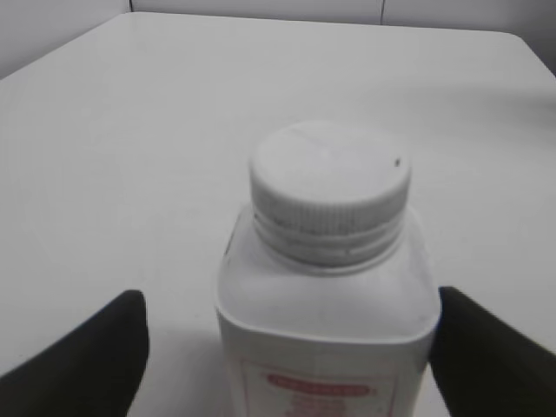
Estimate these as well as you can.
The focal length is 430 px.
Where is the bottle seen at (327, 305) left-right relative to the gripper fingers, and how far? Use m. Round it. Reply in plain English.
Just about 0.01 metres right.
